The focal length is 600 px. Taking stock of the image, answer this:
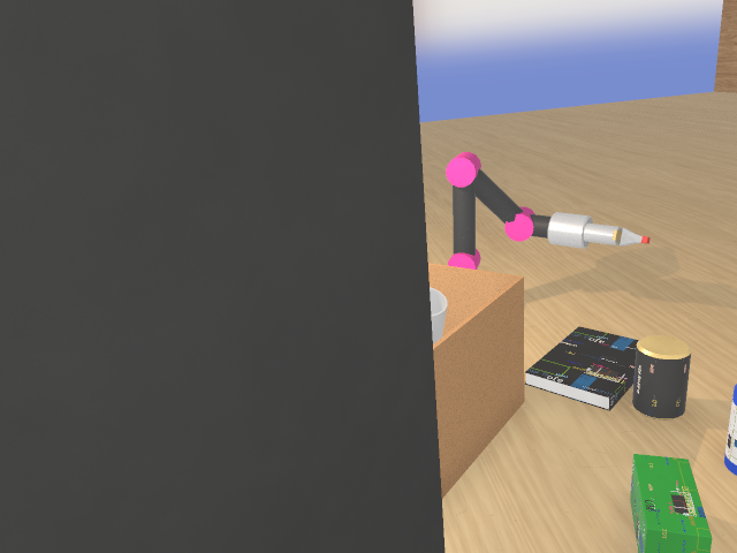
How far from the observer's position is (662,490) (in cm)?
66.5

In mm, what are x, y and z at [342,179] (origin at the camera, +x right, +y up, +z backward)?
(-11, 43, -264)

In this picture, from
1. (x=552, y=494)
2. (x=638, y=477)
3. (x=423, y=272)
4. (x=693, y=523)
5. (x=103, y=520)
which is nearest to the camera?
(x=103, y=520)

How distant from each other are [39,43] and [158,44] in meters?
0.037

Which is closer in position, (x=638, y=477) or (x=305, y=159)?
(x=305, y=159)

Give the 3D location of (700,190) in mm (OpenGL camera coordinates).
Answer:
(1198, 309, -2148)

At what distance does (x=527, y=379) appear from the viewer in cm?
102.4

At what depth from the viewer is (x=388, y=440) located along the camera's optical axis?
0.320m

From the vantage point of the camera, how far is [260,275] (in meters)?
0.246

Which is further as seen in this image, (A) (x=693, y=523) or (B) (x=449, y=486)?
(B) (x=449, y=486)

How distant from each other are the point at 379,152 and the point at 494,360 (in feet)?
2.080

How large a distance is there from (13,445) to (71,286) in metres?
0.055

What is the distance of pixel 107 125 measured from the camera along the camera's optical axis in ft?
0.640

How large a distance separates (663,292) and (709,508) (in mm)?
709

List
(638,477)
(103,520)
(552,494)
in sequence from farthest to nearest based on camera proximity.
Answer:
(552,494), (638,477), (103,520)

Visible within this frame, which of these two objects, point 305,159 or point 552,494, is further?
point 552,494

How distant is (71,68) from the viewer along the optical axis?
0.185m

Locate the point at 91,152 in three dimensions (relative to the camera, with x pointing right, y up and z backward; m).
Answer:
(-0.090, 0.040, -0.193)

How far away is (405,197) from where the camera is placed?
29.2 cm

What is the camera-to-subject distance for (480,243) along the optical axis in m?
1.796

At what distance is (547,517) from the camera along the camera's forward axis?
73.6 centimetres

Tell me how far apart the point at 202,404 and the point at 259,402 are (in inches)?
1.08

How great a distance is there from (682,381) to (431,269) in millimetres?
411
